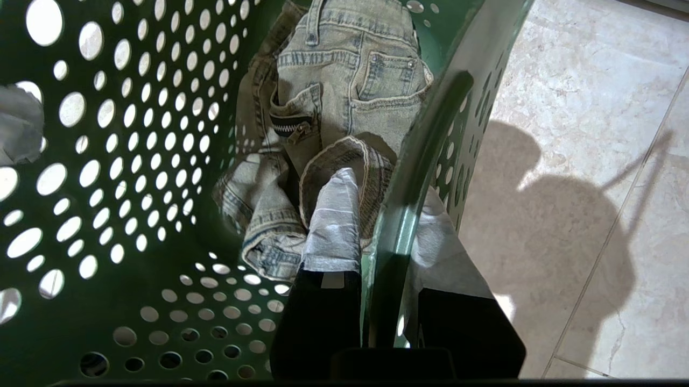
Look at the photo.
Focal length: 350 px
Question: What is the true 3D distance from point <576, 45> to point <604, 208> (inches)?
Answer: roughly 7.1 inches

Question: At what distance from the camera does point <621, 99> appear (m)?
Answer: I'd say 0.364 meters.

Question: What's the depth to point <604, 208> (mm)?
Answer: 378 millimeters from the camera.

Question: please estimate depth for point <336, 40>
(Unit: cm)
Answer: The depth is 31.2 centimeters.

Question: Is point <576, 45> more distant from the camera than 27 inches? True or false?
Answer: False.

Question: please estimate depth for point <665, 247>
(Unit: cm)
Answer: Its depth is about 37.2 centimeters.

